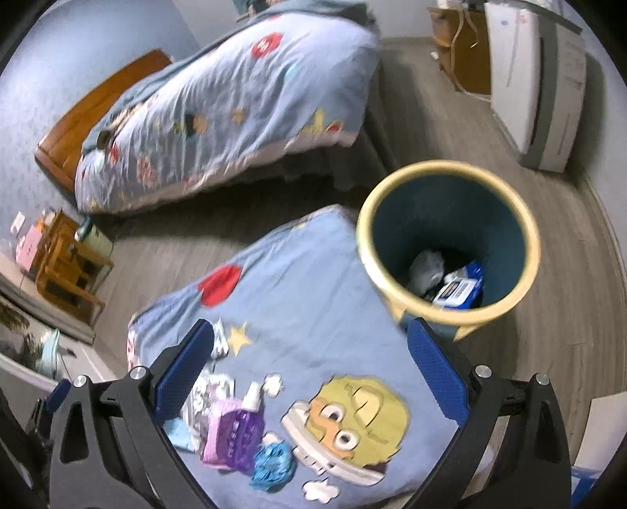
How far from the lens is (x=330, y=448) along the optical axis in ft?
0.69

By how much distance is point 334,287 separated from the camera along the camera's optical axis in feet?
1.04

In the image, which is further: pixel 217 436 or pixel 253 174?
pixel 253 174

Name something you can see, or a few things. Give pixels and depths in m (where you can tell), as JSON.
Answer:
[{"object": "purple packet", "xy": [235, 434], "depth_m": 0.227}, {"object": "floor", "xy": [548, 313]}, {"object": "blue crumpled wad", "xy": [272, 466]}]

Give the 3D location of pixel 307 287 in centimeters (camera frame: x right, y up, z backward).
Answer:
(-0.3, -4.2, -33.1)

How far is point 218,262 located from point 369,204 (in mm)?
590

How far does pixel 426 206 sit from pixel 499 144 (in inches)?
26.25

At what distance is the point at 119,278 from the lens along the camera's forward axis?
993 mm

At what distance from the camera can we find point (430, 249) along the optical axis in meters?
0.46

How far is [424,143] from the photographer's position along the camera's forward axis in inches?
29.33

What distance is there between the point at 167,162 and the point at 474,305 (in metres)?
0.91

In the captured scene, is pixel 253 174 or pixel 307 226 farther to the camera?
pixel 253 174

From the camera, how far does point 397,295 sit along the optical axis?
253 millimetres

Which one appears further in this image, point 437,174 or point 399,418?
point 437,174

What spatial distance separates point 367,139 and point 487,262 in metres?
0.35

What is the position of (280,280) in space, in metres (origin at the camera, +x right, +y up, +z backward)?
(-0.044, -0.036, -0.353)

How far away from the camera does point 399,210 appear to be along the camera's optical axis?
0.38 m

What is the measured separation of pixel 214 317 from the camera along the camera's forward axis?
359 mm
